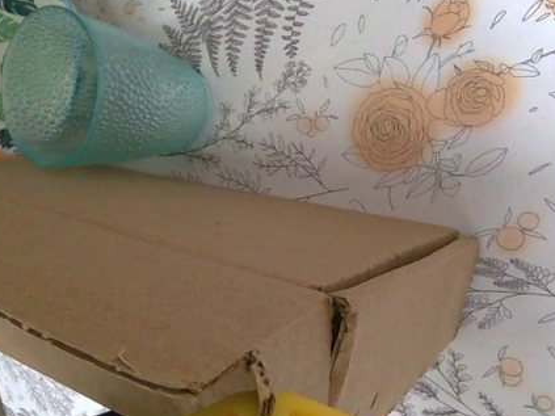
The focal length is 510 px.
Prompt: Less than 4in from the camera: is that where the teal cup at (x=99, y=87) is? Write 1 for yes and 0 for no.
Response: 0

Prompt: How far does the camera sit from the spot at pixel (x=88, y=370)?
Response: 93mm

